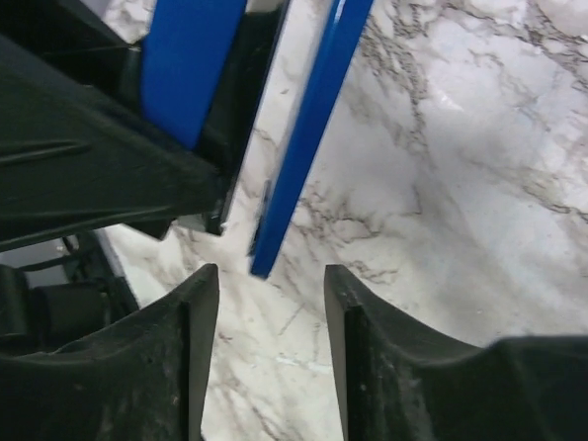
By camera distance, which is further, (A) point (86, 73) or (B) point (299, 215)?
(B) point (299, 215)

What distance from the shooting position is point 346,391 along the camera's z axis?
10.5 cm

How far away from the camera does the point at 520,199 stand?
7.31 inches

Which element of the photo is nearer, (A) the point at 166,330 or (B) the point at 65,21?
(A) the point at 166,330

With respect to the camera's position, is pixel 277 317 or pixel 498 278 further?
pixel 277 317

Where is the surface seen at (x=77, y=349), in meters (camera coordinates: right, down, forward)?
(-0.041, 0.024, 0.072)

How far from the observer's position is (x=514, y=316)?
0.608ft

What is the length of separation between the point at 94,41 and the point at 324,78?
0.247ft

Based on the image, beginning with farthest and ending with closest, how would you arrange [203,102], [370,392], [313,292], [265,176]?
[265,176], [313,292], [203,102], [370,392]

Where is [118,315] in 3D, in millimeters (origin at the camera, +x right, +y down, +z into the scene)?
(-172, 93, 375)

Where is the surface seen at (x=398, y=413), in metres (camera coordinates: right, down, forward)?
(0.016, 0.030, 0.059)

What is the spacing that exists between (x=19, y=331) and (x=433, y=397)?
339 millimetres

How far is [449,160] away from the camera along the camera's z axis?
0.20 metres

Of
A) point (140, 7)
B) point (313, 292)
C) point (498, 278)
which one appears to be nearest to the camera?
point (498, 278)

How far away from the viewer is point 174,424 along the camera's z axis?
88 mm

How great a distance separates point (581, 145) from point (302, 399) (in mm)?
211

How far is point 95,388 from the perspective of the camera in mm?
52

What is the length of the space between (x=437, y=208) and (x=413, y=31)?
0.331ft

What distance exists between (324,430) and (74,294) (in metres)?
0.26

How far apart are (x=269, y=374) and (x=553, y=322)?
17.7cm

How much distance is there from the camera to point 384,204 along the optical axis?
0.23 metres

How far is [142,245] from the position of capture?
367 millimetres

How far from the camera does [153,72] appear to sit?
0.324 ft
